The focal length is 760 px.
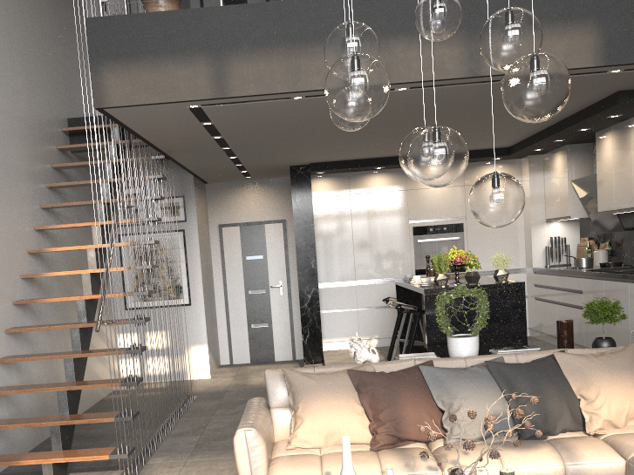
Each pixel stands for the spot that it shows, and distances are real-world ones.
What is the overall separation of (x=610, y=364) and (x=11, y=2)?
608 centimetres

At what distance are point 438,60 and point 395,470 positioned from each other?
9.15ft

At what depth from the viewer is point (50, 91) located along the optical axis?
8.14 metres

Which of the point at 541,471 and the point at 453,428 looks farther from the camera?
the point at 453,428

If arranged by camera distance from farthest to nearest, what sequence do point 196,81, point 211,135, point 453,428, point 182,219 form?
point 182,219 > point 211,135 > point 196,81 > point 453,428

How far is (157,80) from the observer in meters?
5.32

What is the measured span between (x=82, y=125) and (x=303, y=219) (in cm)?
286

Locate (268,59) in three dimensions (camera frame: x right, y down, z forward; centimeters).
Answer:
(-33, -119, 534)

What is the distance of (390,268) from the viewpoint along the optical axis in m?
10.1

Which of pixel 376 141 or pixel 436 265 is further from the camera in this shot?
pixel 376 141

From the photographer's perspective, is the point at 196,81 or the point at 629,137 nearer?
the point at 196,81

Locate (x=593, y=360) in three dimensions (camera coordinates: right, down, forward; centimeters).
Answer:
(167, 75, 465)

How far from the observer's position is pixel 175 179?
9.92 meters

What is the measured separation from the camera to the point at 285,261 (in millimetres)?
11087

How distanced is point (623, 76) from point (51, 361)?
5.54 metres

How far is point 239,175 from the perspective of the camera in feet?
34.1

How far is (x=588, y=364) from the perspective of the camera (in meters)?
4.63

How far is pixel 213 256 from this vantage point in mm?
11097

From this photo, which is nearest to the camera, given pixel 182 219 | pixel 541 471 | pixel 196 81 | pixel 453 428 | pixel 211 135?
pixel 541 471

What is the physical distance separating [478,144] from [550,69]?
647 cm

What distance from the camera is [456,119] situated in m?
7.15

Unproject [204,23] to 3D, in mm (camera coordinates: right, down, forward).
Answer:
(-763, -1432, 5333)

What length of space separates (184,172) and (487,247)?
13.2 feet
